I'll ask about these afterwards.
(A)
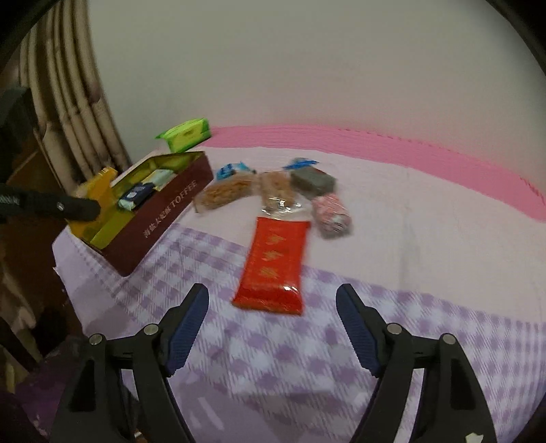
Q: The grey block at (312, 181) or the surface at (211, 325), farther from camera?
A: the grey block at (312, 181)
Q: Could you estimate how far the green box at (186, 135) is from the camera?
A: 48.0 cm
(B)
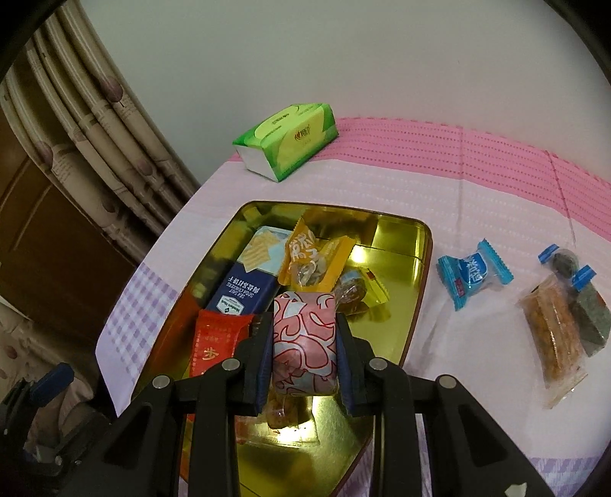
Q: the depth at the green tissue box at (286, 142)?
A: 28.4 cm
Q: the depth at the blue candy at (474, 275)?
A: 13.7 cm
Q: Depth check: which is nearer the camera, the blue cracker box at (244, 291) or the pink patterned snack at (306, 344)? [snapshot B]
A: the pink patterned snack
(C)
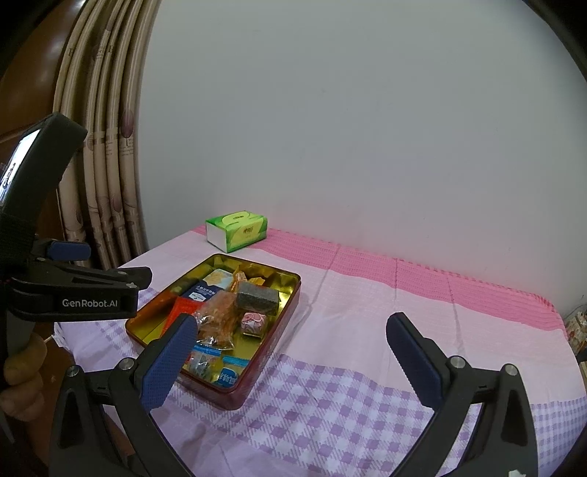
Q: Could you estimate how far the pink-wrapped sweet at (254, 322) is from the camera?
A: 29.9 cm
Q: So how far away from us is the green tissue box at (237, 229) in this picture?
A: 51.4 cm
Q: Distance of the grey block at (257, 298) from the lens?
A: 30.6 cm
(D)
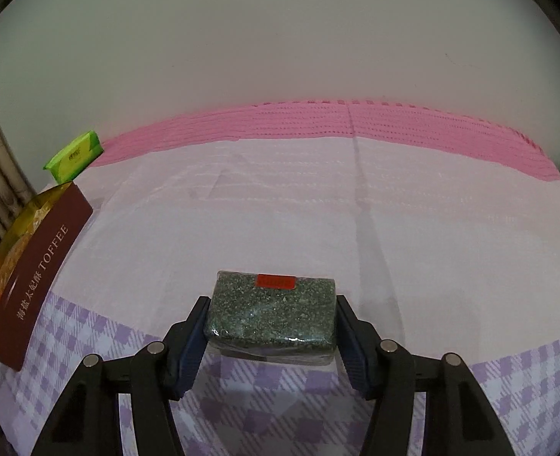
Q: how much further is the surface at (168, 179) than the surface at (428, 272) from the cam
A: 11.4 cm
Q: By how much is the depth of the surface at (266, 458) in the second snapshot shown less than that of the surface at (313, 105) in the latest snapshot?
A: 21.6 cm
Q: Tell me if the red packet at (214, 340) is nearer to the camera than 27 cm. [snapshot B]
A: yes
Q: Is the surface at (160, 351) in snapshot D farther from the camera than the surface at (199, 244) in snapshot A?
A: no
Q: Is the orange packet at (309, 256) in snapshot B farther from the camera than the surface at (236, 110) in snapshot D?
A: no
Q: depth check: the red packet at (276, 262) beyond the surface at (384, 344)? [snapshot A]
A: yes
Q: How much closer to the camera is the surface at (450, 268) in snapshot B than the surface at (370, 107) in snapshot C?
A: 28.7 cm
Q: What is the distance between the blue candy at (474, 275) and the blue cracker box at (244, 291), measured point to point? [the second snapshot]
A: 18.7 cm
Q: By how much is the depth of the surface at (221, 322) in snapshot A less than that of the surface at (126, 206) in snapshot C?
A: 67.2 cm
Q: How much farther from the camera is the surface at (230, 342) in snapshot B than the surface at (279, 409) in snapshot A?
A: 6.0 cm
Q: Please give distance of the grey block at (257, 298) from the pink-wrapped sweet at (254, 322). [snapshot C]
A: 3.4 cm
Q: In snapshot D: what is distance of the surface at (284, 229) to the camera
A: 17.1 cm
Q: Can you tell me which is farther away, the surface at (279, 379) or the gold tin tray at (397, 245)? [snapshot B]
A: the gold tin tray at (397, 245)
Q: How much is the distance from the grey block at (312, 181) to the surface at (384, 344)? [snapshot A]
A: 22.1 cm
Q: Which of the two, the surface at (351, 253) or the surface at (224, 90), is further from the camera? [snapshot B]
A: the surface at (224, 90)
